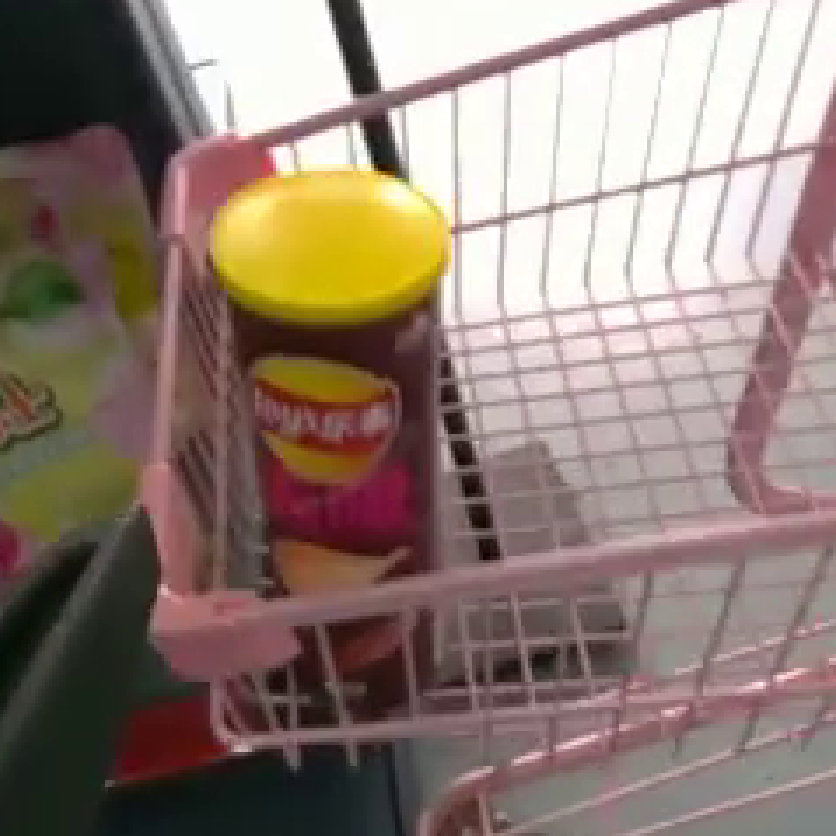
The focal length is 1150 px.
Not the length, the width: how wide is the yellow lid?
6.6 cm
